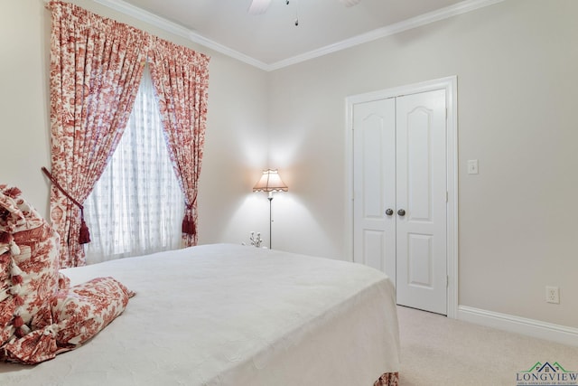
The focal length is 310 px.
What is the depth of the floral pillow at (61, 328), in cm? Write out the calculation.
Opposite edges: (15, 363), (115, 279)
True span ~ 39.6 cm
Apparent span = sqrt((115 - 15)**2 + (363 - 279)**2) = 131 px
Depth = focal length * true span / apparent span = 310 * 39.6 / 131 = 93.7 cm
